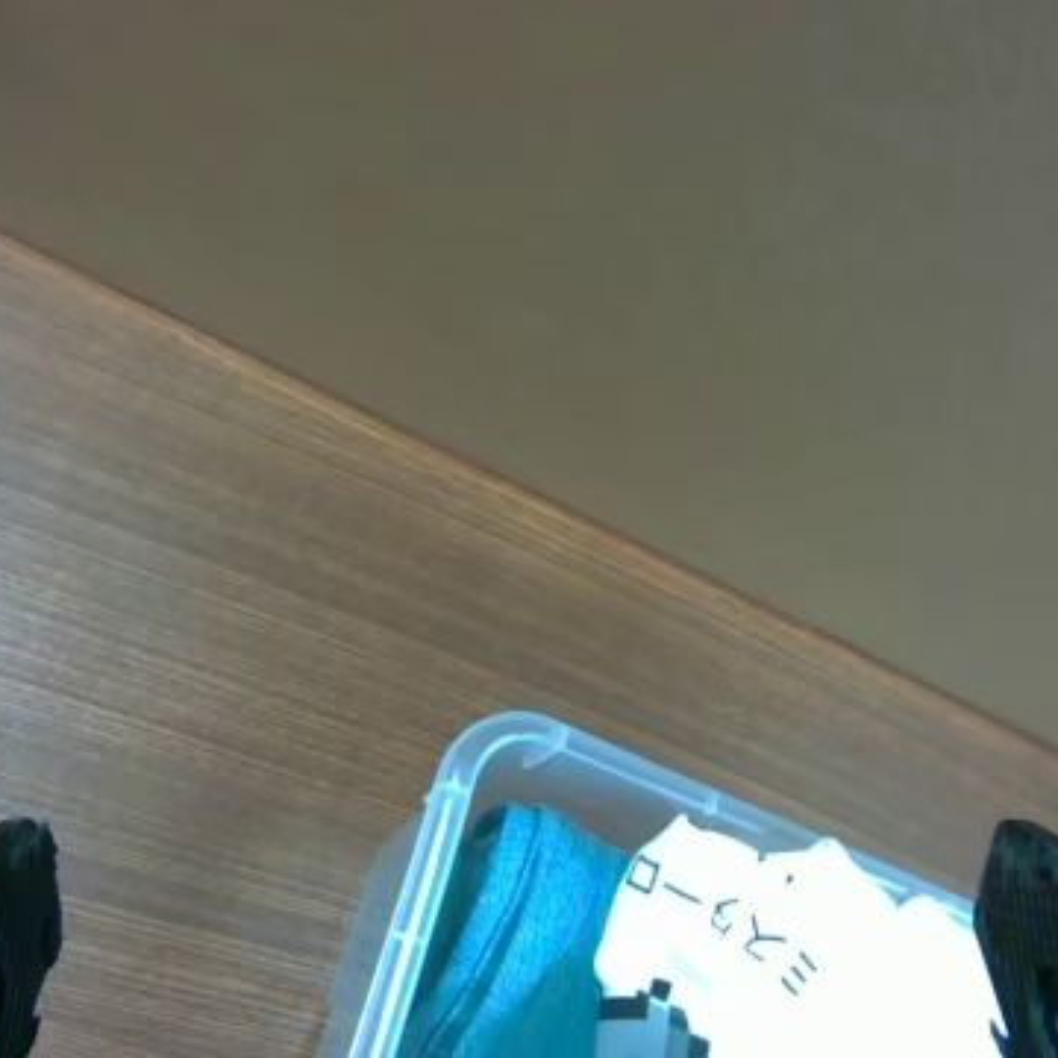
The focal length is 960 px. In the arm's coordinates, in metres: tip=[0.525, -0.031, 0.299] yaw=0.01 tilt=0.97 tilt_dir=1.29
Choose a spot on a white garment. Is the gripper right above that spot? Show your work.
White garment: at (762, 941)
Where the gripper would land: (196, 956)
Gap right in the picture ≈ 0.150 m
Gap up in the picture ≈ 0.004 m
Picture right, in the arm's axes = (cos(yaw), sin(yaw)) = (cos(0.01), sin(0.01)) = (1.000, 0.010)
Picture up, in the arm's axes = (-sin(yaw), cos(yaw)) = (-0.010, 1.000)
Move = gap right × picture right + gap up × picture up = 0.150 × (1.000, 0.010) + 0.004 × (-0.010, 1.000) = (0.150, 0.005) m
Goal = tip + move = (0.525, -0.031) + (0.150, 0.005) = (0.675, -0.026) m
Distance to move = √(0.150² + 0.005²) = 0.150 m
Lined up (within 0.02 m)? 0.150 ≥ 0.02, so no
